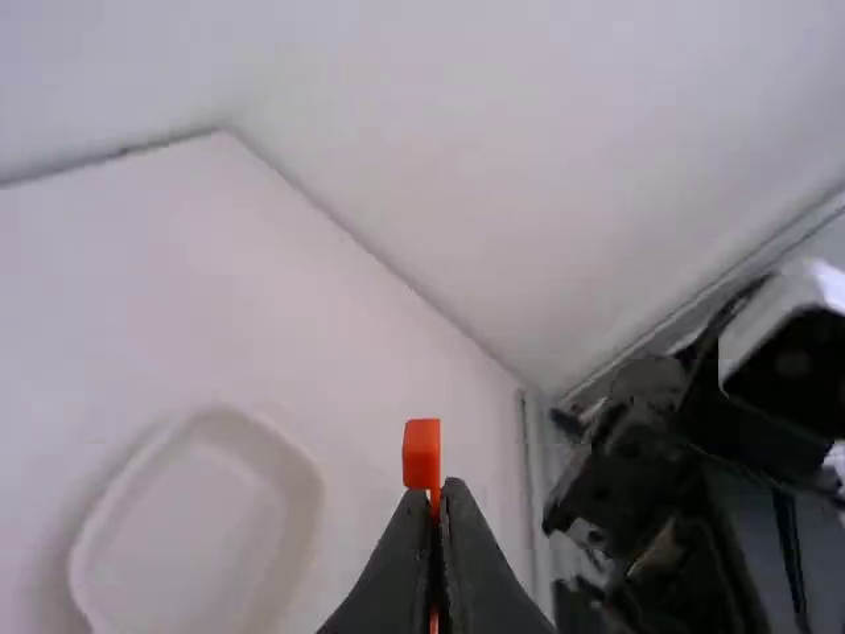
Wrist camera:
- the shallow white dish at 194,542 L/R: left
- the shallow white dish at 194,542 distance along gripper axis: 0.190 metres
